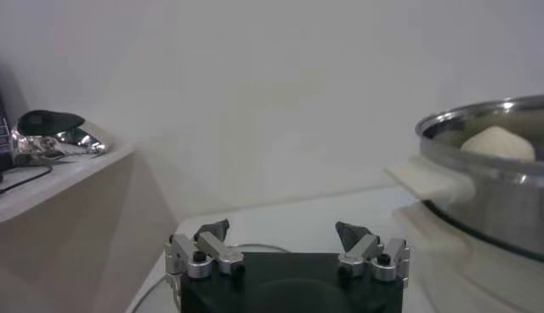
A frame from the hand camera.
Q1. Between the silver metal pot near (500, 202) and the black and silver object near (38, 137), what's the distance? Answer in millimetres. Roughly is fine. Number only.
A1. 731

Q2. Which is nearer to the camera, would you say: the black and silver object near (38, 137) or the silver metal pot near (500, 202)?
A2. silver metal pot

